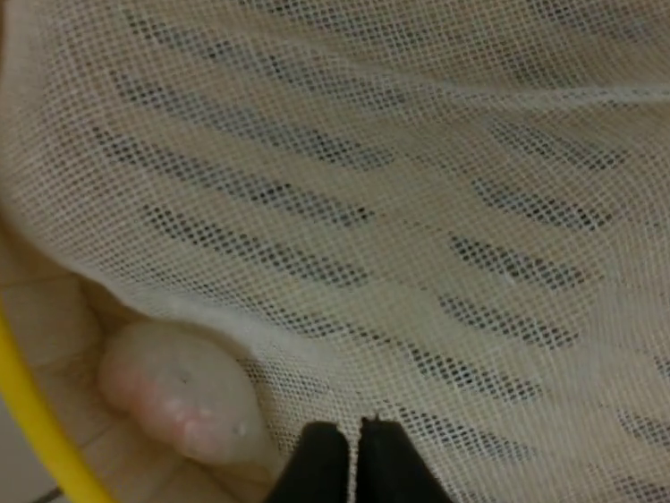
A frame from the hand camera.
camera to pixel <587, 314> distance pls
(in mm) approximately 181 mm
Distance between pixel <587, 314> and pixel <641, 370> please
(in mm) approximately 18 mm
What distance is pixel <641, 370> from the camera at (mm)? approximately 182 mm
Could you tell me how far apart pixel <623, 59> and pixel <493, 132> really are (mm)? approximately 34 mm
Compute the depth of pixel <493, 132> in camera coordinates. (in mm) approximately 184 mm
